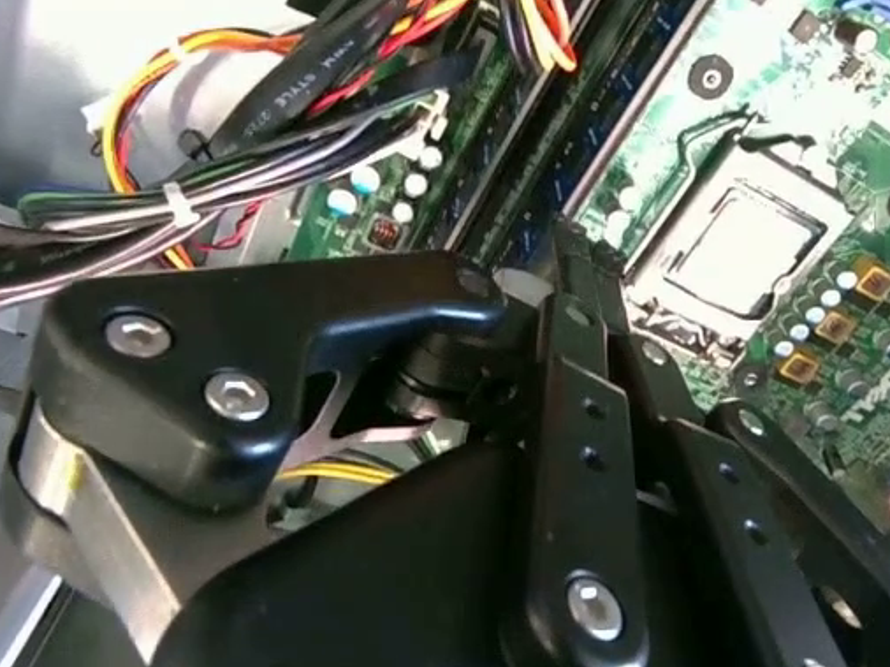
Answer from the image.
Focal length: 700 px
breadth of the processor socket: 5.6 centimetres
